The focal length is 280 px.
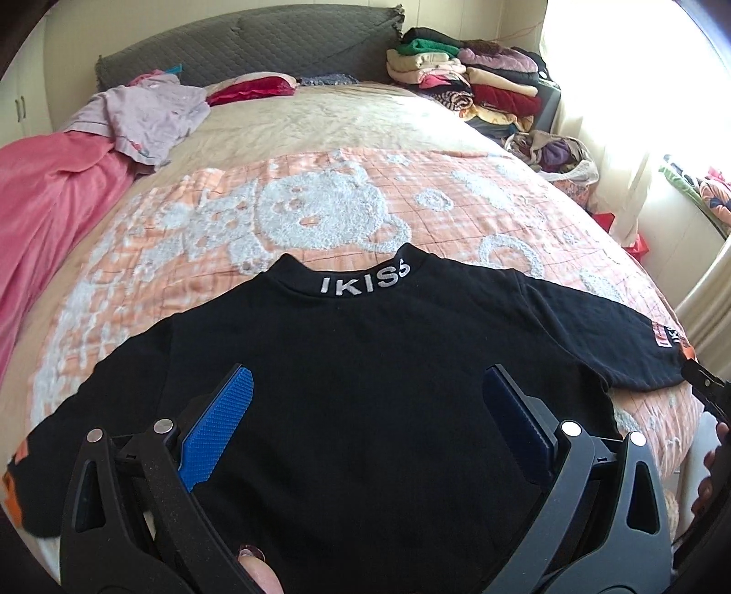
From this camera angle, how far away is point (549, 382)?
204mm

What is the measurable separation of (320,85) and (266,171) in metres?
1.245

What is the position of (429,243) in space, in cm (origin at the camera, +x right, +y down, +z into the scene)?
(7.9, -5.8, 33.8)

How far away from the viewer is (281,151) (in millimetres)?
534

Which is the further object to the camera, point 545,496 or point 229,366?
point 229,366

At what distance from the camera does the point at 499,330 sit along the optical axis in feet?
0.798

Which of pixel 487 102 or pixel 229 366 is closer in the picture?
pixel 229 366

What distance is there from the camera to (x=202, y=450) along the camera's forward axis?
0.217ft

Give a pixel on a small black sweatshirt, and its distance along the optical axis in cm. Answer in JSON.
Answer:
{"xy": [365, 365], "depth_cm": 21.3}

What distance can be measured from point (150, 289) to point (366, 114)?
820 mm

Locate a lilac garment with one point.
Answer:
[150,110]

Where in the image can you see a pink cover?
(50, 192)

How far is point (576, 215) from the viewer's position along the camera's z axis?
1.485ft

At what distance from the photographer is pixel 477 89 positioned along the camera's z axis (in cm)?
121.2

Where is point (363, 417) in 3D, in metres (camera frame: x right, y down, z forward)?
(-0.001, 0.090, 0.185)

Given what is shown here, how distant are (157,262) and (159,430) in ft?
1.046

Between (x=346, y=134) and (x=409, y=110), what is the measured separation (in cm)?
41.5

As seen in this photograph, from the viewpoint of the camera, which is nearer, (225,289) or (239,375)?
(239,375)

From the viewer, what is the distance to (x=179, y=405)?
16.9 cm

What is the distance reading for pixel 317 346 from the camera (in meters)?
0.220
